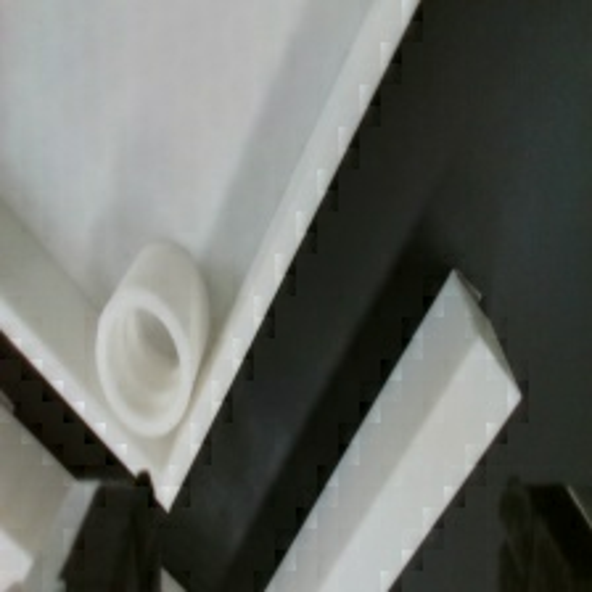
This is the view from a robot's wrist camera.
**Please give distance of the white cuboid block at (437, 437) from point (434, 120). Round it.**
6 centimetres

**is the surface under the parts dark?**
Yes, it's dark.

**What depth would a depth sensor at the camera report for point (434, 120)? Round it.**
15 centimetres

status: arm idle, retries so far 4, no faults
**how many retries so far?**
4 retries

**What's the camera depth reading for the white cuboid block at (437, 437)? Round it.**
14 centimetres

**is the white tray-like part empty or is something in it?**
Something's in it.

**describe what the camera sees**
A white tray-like part with a short white hollow cylinder in its corner sits on a dark surface, with a long white block beside it and dark gripper tips at the bottom edge.

